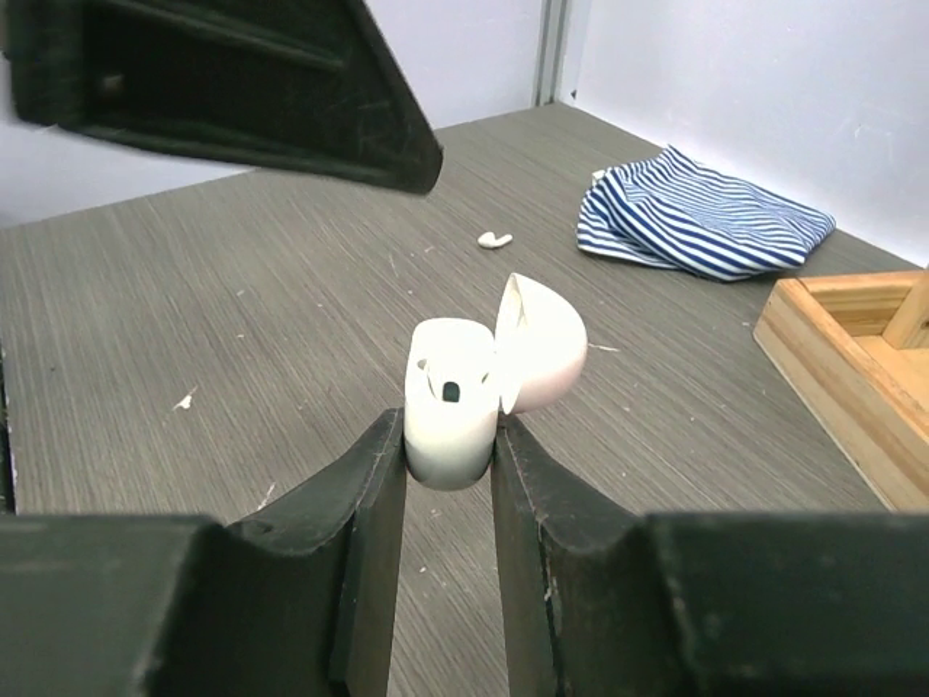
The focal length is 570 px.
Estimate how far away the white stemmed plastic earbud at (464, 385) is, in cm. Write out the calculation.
Physical size ≈ 4.8 cm
Opposite edges: (405, 445), (556, 294)
Size in the image = √((556 - 405)² + (445 - 294)²) = 214 px
Depth = focal length × physical size / size in the image = 570 × 4.8 / 214 = 12.8 cm
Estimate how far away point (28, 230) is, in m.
0.531
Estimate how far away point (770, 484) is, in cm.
33.2
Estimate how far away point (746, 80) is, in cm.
61.9
